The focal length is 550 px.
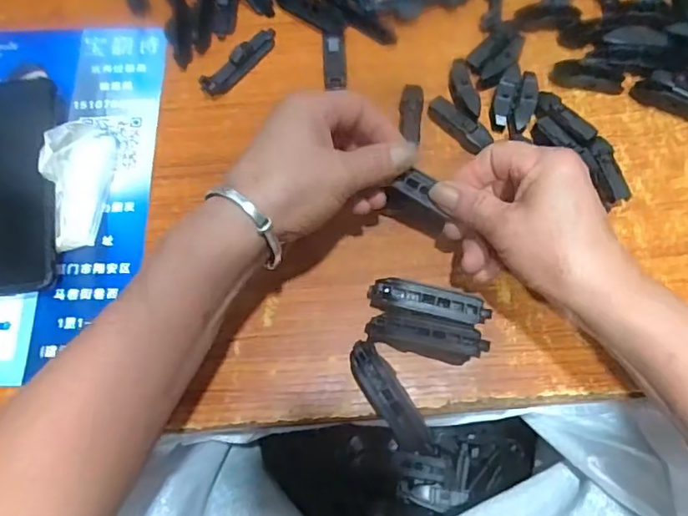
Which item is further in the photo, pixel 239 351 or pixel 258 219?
pixel 239 351

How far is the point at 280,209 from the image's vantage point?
28.1 centimetres

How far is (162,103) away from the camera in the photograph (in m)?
0.43

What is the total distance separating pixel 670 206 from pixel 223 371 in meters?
0.33

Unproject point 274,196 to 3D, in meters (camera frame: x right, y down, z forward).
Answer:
(-0.035, -0.031, 0.278)

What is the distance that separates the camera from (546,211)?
0.29 meters

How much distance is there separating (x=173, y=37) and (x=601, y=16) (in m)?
0.34

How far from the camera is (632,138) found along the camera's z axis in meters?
0.40

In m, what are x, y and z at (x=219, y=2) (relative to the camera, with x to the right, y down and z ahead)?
(-0.102, -0.208, 0.449)

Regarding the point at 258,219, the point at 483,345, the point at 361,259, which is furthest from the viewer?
the point at 361,259

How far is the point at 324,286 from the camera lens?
375 millimetres

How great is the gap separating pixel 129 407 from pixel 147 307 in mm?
49

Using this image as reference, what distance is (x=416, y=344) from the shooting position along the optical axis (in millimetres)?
344

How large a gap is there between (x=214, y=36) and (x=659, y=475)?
1.504ft

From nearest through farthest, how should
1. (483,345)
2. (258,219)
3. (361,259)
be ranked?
(258,219) → (483,345) → (361,259)

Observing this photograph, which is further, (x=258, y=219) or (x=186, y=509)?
(x=186, y=509)

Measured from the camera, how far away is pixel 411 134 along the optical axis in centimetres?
40.0

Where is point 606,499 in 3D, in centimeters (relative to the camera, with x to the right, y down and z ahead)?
(18.2, 16.8, 38.2)

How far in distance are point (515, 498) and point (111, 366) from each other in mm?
305

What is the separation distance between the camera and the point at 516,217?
301 millimetres

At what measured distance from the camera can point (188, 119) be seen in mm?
423

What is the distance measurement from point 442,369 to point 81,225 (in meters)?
0.27
